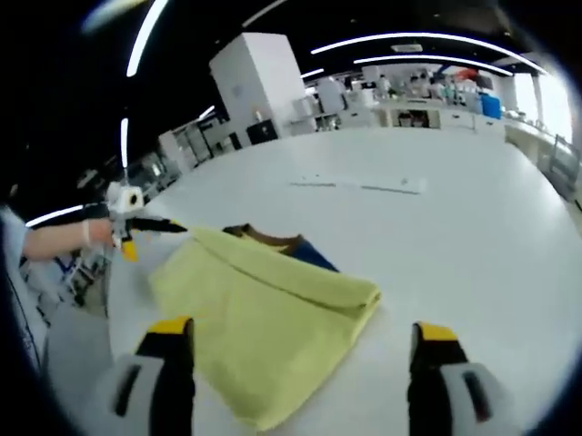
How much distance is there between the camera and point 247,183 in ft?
1.802

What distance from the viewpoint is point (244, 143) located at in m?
3.044

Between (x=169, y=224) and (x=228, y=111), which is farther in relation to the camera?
(x=228, y=111)

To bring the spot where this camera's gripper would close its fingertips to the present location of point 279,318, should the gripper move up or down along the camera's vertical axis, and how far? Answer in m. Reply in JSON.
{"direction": "down", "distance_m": 0.028}

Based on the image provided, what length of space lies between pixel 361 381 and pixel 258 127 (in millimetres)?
2841

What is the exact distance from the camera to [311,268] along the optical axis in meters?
0.201

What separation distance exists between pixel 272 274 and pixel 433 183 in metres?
0.317

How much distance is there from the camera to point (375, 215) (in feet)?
0.871

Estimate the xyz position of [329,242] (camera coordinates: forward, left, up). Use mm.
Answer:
(252, -40, -12)

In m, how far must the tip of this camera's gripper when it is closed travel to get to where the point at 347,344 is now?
0.047

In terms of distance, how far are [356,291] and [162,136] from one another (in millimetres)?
6881

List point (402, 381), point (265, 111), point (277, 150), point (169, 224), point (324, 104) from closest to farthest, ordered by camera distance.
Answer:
point (402, 381)
point (169, 224)
point (277, 150)
point (324, 104)
point (265, 111)

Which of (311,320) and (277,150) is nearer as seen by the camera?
(311,320)

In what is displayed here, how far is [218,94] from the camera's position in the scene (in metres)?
2.567

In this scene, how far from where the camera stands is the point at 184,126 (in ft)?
15.705

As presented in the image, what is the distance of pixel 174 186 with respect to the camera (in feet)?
3.946

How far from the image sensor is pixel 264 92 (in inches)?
85.92

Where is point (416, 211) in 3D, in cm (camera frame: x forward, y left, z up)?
(24.3, -17.1, 3.2)

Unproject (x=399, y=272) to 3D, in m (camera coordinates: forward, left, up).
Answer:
(0.179, -0.105, -0.042)

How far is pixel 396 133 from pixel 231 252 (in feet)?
2.250

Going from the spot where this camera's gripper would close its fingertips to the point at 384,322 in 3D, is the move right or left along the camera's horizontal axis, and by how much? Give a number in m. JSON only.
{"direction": "right", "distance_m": 0.063}

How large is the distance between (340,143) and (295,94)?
9.137 feet

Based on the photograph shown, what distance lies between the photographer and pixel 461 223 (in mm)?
193

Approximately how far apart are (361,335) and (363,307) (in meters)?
0.026

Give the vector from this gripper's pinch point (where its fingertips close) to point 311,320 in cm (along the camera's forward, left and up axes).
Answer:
(3.3, 0.1, -2.4)

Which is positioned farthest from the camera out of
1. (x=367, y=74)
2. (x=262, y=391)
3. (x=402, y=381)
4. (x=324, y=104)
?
(x=367, y=74)
